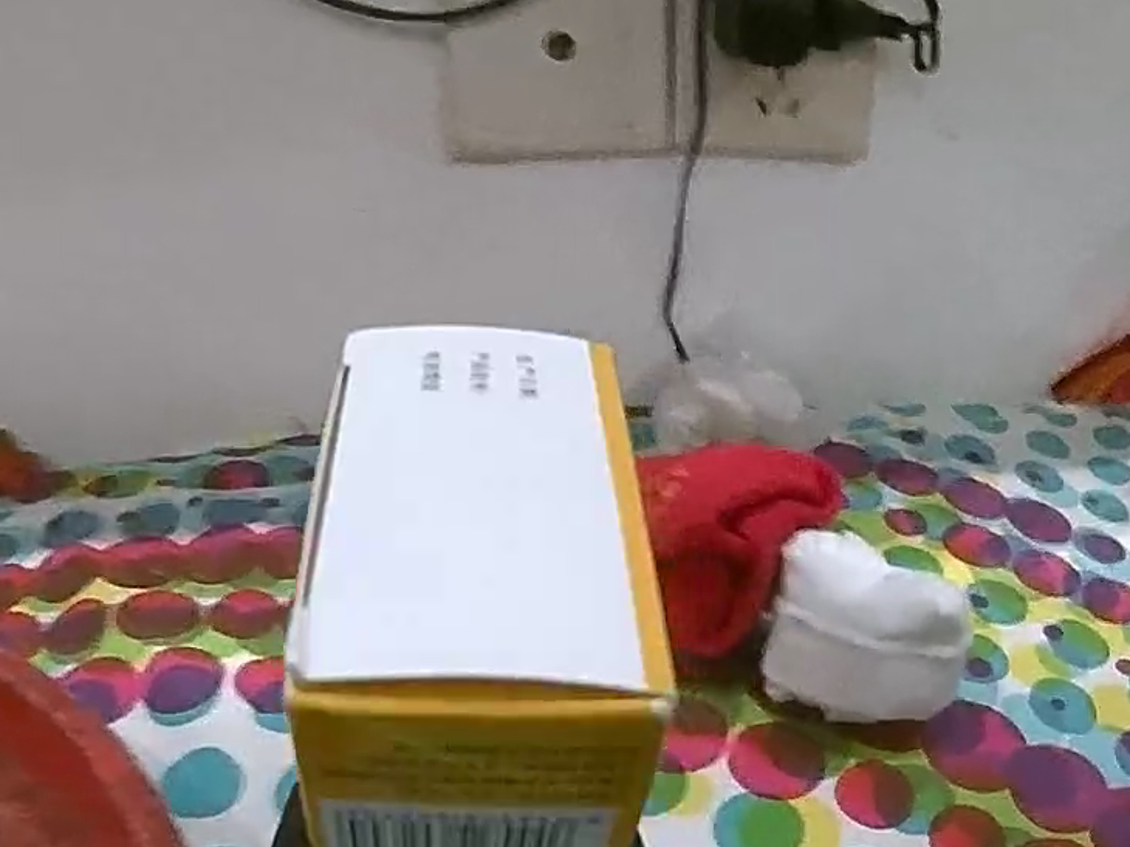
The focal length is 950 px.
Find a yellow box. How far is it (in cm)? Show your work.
Location: (482, 685)
Edges: (289, 677), (672, 688)
Span in the image = sqrt((672 - 289)**2 + (688 - 677)**2) = 383 px
True span ~ 2.8 cm
Distance = focal length * true span / span in the image = 950 * 2.8 / 383 = 6.9 cm
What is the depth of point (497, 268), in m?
0.366
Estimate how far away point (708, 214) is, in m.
0.355
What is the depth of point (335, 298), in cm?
36.9
